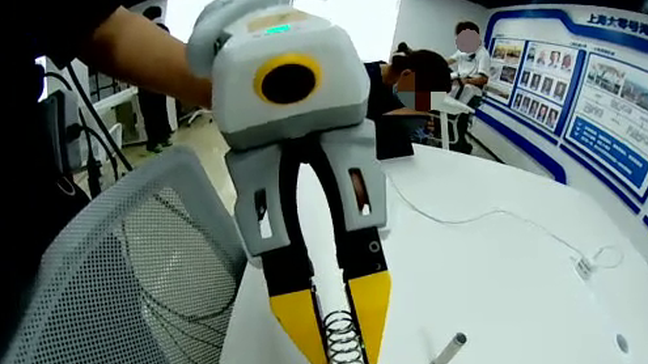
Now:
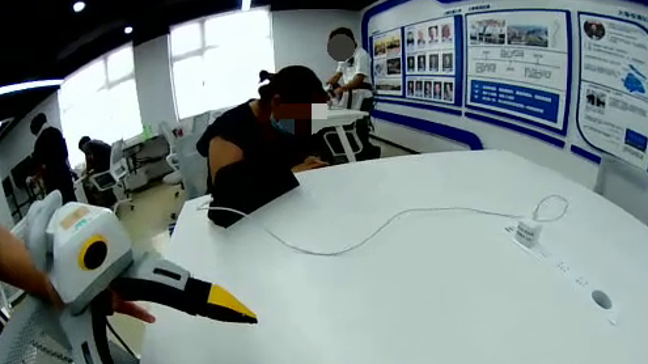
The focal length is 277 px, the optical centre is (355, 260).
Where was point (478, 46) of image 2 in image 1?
[593, 87]
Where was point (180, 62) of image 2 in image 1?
[301, 0]
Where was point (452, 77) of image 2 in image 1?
[559, 107]
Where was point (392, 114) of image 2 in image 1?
[492, 119]
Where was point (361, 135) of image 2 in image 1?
[460, 128]
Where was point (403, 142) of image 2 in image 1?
[494, 148]
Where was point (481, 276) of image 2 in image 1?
[543, 283]
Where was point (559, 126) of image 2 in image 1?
[640, 193]
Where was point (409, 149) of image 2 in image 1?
[496, 157]
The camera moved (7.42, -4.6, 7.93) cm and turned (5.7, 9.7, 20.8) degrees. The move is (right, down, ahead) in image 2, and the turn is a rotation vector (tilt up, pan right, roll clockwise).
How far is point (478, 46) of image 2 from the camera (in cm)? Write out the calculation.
Match in image 1: (593, 87)
Lens distortion: too large to triangulate
Depth ≈ 183.2 cm
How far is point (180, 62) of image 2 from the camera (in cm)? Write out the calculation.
Match in image 1: (301, 0)
Lens distortion: too large to triangulate
Depth ≈ 274.7 cm
